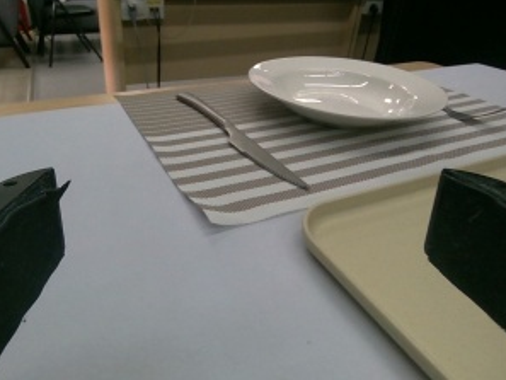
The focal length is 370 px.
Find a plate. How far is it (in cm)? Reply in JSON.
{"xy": [346, 92], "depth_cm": 47.0}
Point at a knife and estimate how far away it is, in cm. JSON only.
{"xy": [242, 143], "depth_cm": 34.8}
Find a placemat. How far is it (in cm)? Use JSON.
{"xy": [351, 162], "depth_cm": 33.1}
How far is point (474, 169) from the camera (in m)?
0.309
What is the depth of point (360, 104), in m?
0.442
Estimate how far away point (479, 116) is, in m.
0.436
